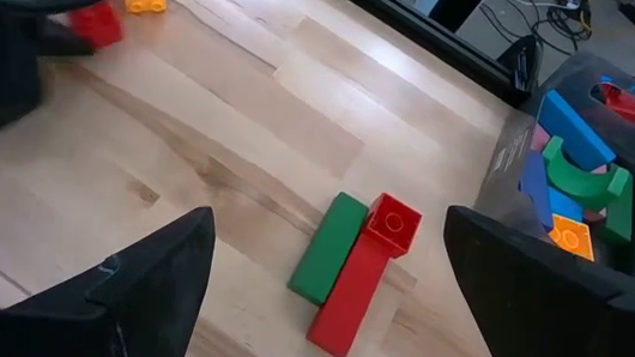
Which way the red studded block located at (x=95, y=23) moves to reach the blue block located at (x=587, y=151), left or right in the image: right.
Measured against the green bar located at (x=313, y=278), the blue block located at (x=587, y=151) falls to the right in the image.
The horizontal direction the red studded block located at (x=95, y=23) must move in the image to reach the small red cube located at (x=393, y=221) is right.
In this photo, the way the red studded block located at (x=95, y=23) must go, left or right, to reach the red bar located at (x=334, y=326) is right.
